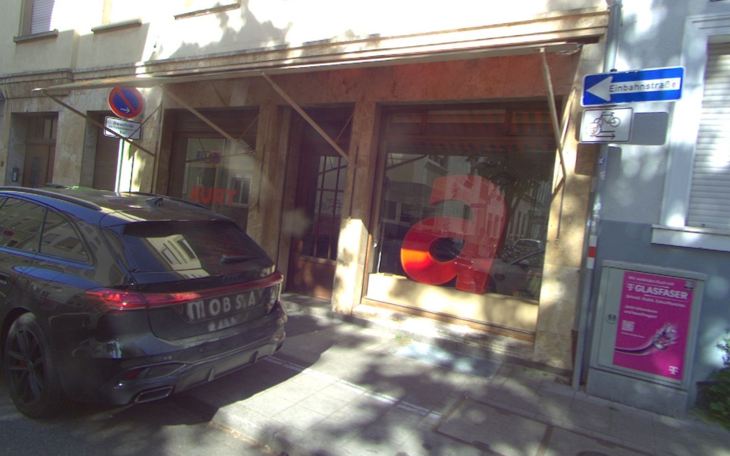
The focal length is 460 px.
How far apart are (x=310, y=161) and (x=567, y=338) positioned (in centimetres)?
437

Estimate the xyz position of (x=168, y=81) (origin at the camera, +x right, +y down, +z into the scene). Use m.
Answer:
(-2.51, -1.80, 5.76)

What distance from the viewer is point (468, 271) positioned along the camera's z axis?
5783mm

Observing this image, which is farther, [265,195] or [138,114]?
[138,114]

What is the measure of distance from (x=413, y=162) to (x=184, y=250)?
894 centimetres

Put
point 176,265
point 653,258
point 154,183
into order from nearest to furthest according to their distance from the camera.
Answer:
point 176,265 → point 653,258 → point 154,183

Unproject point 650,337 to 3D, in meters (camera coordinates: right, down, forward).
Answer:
(2.52, 0.93, 4.13)

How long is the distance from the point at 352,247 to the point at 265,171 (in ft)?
6.14

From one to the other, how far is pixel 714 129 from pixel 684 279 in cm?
150

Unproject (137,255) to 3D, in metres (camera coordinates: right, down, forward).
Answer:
(-1.46, 0.17, 2.88)

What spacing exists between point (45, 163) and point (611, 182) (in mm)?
11787

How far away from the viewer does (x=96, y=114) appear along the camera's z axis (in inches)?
369

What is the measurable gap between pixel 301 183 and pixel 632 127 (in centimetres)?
458

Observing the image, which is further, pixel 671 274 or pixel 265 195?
pixel 265 195

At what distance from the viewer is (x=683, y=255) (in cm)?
433

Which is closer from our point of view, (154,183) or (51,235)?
(51,235)

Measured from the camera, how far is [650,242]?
4448 mm

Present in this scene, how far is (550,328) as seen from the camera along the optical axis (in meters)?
4.86

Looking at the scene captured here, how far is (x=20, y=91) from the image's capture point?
10.4 meters

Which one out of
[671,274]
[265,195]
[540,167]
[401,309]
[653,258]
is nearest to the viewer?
[671,274]

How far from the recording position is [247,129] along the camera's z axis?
7.30 metres

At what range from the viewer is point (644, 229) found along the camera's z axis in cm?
448

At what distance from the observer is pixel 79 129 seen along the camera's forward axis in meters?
9.34
